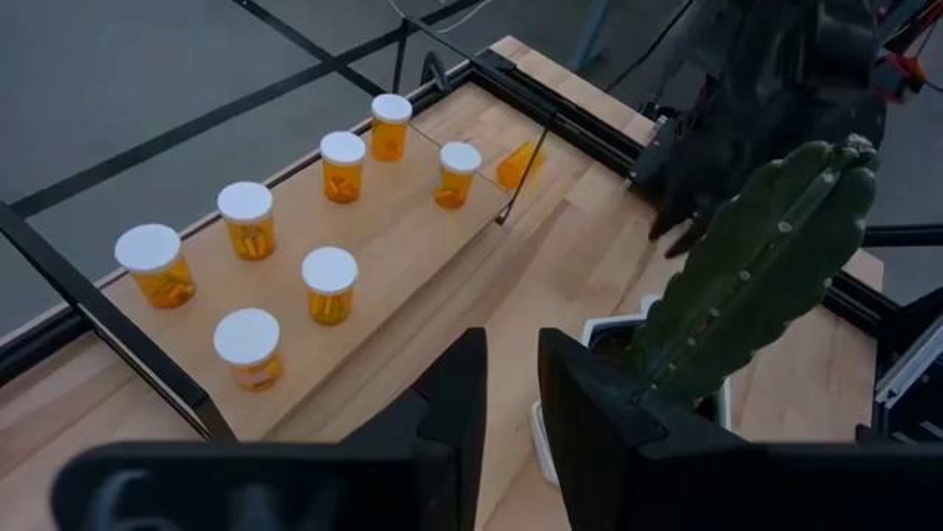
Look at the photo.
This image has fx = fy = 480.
Input: In image coordinates, is the white cap at (x=329, y=266) located right or left of the cactus at (x=784, y=236)? Return JSON.
Output: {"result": "left"}
Input: Is the white cap at (x=329, y=266) narrow enough to fit in the gripper, which opens to 2 cm? Return JSON.
Output: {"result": false}
Input: Benchmarked against the cactus at (x=784, y=236), is the white cap at (x=329, y=266) farther or closer from the viewer's standpoint? Return JSON.
Output: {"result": "farther"}
